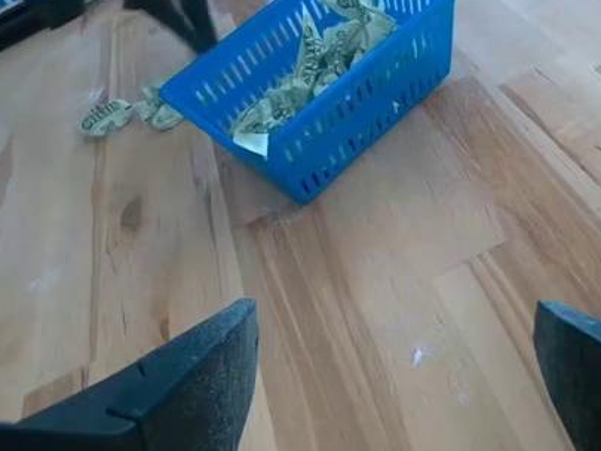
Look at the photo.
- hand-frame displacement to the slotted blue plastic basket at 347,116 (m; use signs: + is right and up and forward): -0.018, 0.025, 0.171
